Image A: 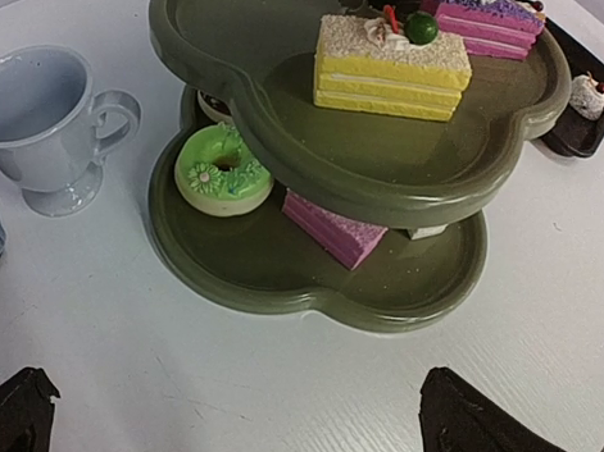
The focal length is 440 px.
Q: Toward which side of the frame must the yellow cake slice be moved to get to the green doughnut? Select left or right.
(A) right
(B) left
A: (B) left
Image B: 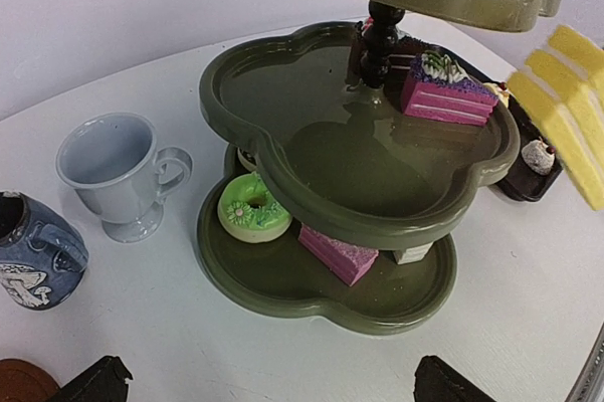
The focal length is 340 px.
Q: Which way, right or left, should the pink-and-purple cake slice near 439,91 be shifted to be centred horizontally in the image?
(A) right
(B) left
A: (B) left
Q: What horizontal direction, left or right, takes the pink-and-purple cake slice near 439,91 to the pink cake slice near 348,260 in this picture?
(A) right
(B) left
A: (B) left
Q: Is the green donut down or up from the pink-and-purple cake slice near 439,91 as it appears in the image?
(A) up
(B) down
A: (B) down
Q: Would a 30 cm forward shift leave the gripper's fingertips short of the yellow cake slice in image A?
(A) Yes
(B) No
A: (B) No
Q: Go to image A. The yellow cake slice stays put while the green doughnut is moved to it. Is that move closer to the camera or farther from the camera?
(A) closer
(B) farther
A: (A) closer
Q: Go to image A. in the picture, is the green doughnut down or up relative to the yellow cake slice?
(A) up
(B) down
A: (B) down
